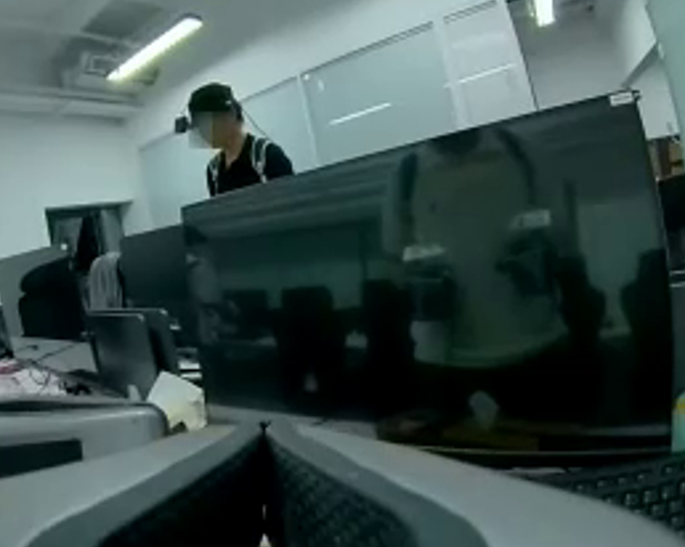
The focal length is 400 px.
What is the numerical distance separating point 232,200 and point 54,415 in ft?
1.455

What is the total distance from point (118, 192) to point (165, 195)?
2.053 ft

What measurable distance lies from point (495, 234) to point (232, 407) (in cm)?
44.5

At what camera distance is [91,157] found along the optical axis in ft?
12.602

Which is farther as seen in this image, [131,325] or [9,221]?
[9,221]

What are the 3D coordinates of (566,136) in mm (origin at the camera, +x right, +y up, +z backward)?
(225, 128, -364)

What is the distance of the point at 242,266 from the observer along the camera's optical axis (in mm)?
554

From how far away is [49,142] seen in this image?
341.8 centimetres

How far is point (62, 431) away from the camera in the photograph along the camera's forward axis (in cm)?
13.3

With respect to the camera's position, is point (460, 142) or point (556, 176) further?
point (460, 142)

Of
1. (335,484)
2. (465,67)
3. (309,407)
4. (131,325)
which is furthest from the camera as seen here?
(465,67)

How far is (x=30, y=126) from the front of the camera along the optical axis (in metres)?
3.234

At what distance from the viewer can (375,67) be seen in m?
2.816

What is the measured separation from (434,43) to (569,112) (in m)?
2.708

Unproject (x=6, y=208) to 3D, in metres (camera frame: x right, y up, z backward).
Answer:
(-3.299, 0.571, -3.078)

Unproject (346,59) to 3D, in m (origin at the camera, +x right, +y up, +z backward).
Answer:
(0.071, 1.671, -2.886)

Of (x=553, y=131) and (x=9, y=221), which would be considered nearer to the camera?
(x=553, y=131)

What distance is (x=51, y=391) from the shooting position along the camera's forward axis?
99.2cm

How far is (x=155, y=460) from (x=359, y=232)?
405 millimetres

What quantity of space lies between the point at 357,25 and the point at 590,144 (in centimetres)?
299.0

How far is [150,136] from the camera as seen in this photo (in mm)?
3988

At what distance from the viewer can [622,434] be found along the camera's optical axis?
14.49 inches

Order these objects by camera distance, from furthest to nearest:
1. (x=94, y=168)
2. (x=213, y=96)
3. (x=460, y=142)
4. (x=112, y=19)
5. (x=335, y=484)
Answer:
(x=94, y=168), (x=112, y=19), (x=213, y=96), (x=460, y=142), (x=335, y=484)
